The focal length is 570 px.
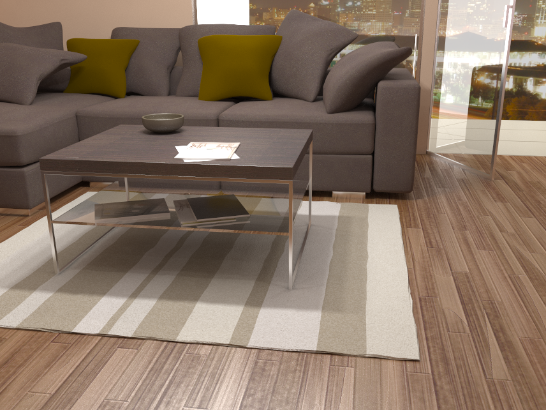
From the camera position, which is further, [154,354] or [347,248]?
[347,248]

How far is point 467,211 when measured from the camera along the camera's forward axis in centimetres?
349

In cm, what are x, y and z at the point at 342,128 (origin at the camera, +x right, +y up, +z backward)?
(45, 49, -360)

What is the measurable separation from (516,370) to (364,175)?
194 cm

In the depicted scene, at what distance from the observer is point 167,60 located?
181 inches

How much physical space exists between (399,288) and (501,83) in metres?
2.19

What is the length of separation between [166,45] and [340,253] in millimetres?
2645

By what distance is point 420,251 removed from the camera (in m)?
2.89

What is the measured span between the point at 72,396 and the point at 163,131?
155 centimetres

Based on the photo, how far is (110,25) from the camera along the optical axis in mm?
5126

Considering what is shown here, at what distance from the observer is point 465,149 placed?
14.6 feet

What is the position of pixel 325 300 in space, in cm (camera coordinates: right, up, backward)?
(22, -40, -237)

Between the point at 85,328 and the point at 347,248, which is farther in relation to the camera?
the point at 347,248

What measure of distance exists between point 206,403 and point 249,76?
285 centimetres

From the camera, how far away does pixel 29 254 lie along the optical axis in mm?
2867

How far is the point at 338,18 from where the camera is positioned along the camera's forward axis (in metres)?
4.83

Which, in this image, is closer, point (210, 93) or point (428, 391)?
point (428, 391)

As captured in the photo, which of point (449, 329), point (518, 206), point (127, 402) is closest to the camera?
point (127, 402)

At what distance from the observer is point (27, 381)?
6.13ft

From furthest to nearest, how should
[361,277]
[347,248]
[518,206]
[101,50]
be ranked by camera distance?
[101,50] → [518,206] → [347,248] → [361,277]

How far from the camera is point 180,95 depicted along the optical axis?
4.46 meters

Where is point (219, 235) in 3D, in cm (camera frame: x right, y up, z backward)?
(-30, -17, -311)

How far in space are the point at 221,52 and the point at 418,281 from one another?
7.91 ft
